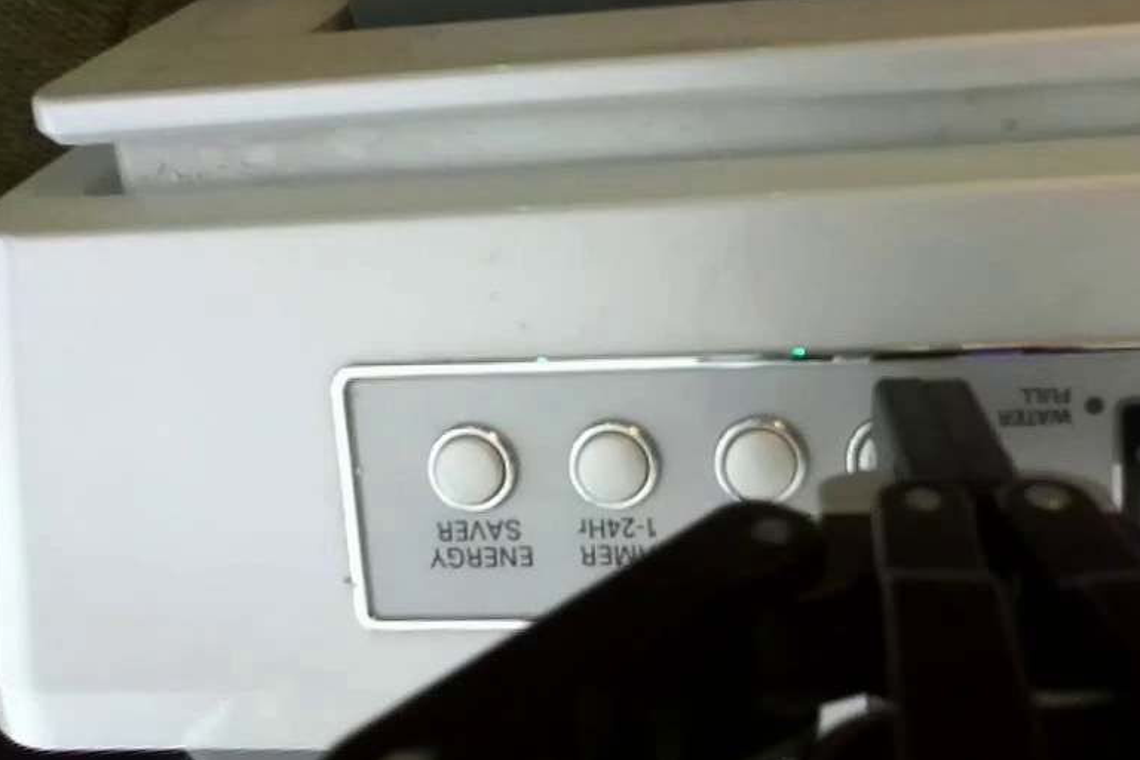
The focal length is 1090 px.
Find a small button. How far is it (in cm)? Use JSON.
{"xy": [757, 451], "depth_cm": 18.6}
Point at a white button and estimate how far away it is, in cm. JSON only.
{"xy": [472, 466], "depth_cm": 19.2}
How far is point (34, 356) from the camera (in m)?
0.202
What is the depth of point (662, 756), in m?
0.103
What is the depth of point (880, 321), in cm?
18.1
